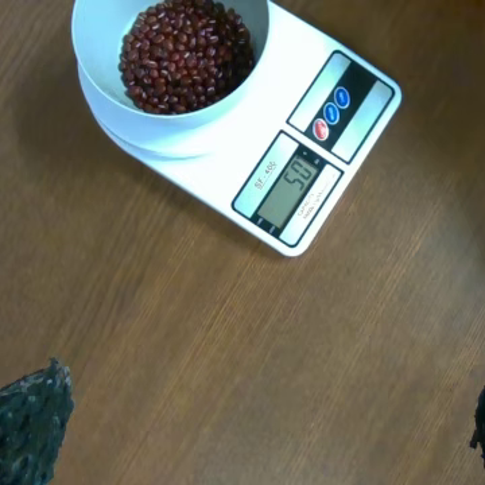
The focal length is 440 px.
Left or right: which way must the jaws travel to line up with the display? Right
how far to the scale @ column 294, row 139 from the fingertips Roughly 247 mm
gripper pushed 400 mm where it points... still short of the display? No
